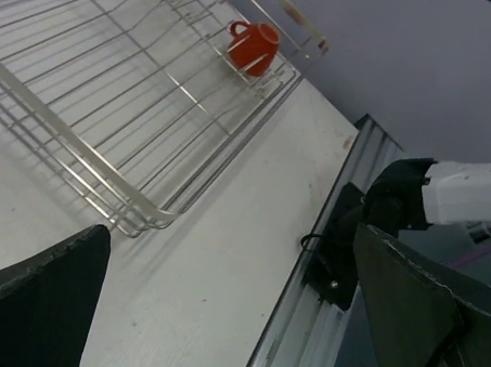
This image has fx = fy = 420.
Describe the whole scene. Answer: A metal wire rack stands on a pale, speckled surface, with a reddish-orange mug at its far end. Dark gripper fingers reach in from the lower corners. On the right, past the edge of the surface, there is a black and white mechanical-looking object near some metal rails.
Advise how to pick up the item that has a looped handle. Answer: Grip it gently by the handle or rim.
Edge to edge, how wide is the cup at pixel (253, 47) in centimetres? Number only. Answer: 6.8
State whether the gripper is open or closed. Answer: The gripper is open.
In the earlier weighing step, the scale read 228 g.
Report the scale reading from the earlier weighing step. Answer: The scale read 228 g.
